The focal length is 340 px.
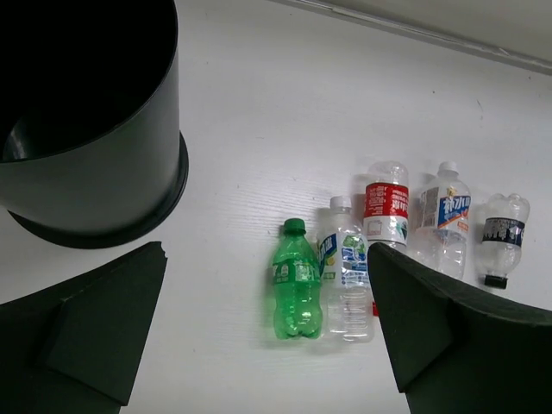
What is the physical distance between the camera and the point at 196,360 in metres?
0.419

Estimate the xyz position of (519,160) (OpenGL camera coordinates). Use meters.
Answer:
(0.471, 0.100, -0.652)

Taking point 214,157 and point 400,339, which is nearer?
point 400,339

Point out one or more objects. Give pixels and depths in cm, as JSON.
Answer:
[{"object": "green bottle", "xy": [297, 279], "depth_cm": 42.4}]

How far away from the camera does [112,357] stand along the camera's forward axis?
0.103 meters

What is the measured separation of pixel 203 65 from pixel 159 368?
17.21 inches

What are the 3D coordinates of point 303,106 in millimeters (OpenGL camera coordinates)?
(41, 173, -555)

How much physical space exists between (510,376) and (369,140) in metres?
0.545

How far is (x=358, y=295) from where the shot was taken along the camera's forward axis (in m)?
0.432

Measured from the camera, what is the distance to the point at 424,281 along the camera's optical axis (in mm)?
95

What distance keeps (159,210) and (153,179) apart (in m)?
0.113

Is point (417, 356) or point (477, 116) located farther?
point (477, 116)

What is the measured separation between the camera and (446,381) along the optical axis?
81 mm

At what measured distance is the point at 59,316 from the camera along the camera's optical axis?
0.258 feet

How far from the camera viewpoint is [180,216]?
0.459 meters

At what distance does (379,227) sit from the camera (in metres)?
0.474

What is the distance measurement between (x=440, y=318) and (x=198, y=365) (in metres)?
0.399

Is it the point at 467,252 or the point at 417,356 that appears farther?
the point at 467,252
